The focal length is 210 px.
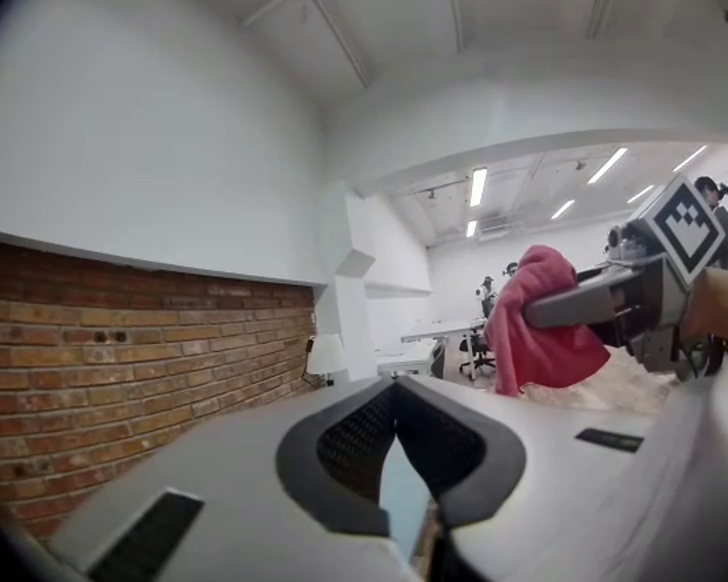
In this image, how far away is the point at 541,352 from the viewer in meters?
0.141

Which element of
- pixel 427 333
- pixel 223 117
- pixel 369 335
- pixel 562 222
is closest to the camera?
pixel 223 117

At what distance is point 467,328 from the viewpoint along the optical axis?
2634 mm

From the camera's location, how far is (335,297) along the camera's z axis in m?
1.338

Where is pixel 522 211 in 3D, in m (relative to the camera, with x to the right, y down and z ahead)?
(3.952, -1.959, 4.085)

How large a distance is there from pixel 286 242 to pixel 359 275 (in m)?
0.701

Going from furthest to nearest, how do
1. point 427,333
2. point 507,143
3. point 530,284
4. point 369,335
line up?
point 427,333 > point 369,335 > point 507,143 > point 530,284

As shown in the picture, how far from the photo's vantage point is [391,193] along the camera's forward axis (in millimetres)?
3166

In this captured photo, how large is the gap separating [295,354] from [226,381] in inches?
17.24

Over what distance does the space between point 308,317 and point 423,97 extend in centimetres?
185.3

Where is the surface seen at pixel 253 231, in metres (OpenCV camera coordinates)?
(-0.505, -0.260, 0.872)

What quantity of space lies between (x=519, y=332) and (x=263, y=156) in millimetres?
1282

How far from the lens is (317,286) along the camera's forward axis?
1.389 meters

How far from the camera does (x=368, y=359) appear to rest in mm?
1530

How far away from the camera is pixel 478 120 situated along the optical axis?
1010 mm

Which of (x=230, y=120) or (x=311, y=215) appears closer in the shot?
(x=230, y=120)

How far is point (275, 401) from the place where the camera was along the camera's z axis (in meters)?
0.973

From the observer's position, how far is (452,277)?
16.552ft

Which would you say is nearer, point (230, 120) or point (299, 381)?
point (230, 120)

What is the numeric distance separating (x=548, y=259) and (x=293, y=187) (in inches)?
51.89

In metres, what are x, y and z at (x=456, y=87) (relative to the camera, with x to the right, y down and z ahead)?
(0.666, -1.545, 1.042)

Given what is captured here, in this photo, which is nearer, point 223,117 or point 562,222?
point 223,117

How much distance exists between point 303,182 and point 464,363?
320.9 cm
